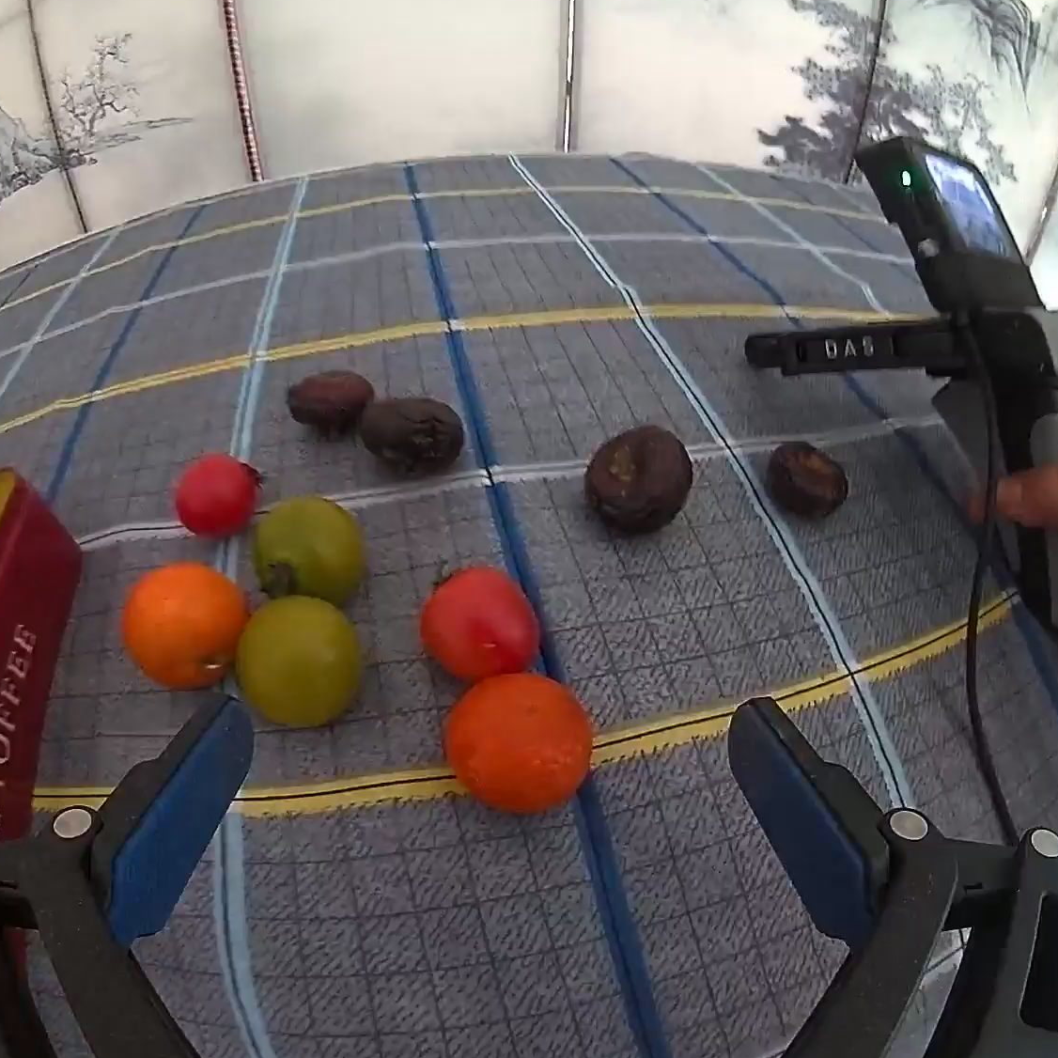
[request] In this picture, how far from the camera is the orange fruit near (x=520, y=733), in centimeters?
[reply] Somewhere near 13.8 cm.
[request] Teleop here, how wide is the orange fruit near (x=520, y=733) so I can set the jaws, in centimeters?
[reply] Close to 3.8 cm.
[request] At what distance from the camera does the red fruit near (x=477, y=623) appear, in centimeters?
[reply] It's roughly 16.0 cm from the lens.
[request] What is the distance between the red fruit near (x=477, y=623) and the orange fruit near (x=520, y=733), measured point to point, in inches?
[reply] About 1.4 in apart.
